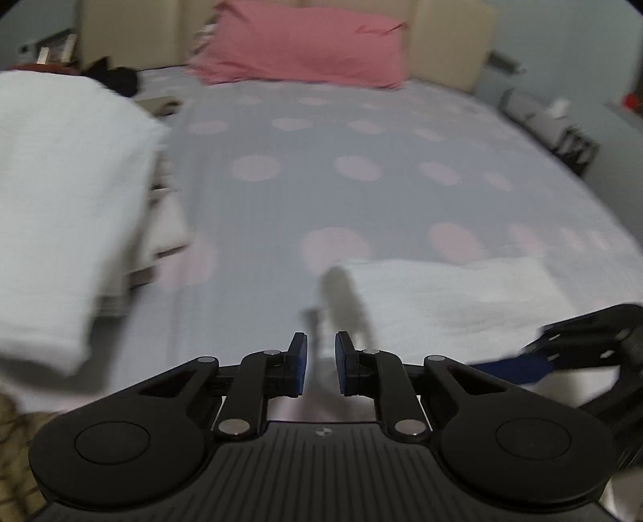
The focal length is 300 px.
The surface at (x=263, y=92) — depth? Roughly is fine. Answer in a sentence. That's 68 cm.
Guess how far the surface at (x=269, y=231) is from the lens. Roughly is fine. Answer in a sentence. I'd estimate 32 cm.
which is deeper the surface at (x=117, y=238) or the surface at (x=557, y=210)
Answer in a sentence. The surface at (x=557, y=210) is further.
